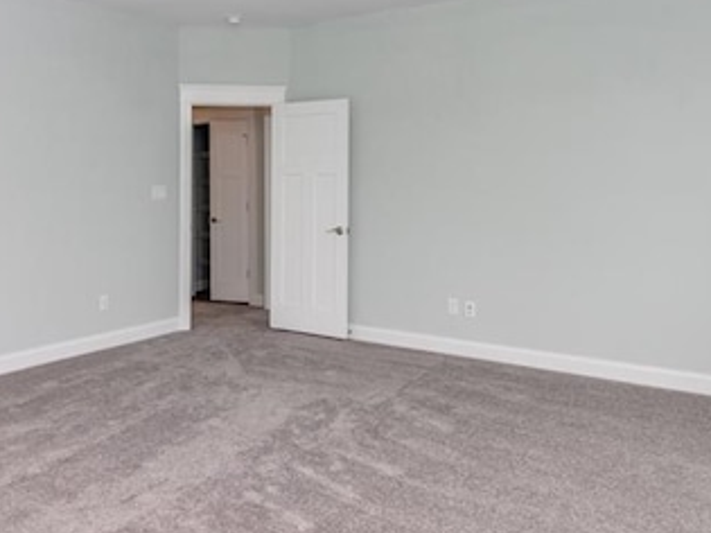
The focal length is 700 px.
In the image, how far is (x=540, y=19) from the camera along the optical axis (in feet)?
16.7

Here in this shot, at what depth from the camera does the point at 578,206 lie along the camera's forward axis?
5130mm

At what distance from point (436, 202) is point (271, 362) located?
1.77m

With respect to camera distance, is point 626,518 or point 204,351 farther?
point 204,351

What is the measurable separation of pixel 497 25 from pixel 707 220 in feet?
6.10

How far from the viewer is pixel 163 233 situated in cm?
572

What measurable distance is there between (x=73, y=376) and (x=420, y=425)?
7.27 ft

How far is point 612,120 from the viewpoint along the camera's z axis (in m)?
4.97

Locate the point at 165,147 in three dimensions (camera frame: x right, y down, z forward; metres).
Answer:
(-1.60, -1.00, 5.67)

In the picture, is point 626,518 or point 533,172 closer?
point 626,518

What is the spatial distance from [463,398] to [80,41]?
142 inches

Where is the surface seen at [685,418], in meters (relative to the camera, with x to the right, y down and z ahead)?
(1.73, 0.80, 4.37)

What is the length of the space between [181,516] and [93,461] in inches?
26.3

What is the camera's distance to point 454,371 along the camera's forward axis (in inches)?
201

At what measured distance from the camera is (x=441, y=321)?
568 cm

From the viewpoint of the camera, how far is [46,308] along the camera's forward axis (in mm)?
4711

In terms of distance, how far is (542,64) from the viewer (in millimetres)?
5136

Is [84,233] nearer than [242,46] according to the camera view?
Yes

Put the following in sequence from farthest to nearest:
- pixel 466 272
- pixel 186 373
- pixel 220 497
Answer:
pixel 466 272 → pixel 186 373 → pixel 220 497

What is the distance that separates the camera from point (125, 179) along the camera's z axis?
5.30m

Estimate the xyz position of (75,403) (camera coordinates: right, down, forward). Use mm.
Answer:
(-1619, 796, 3898)

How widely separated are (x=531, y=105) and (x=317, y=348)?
2380mm

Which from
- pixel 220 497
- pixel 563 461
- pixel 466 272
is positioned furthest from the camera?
pixel 466 272
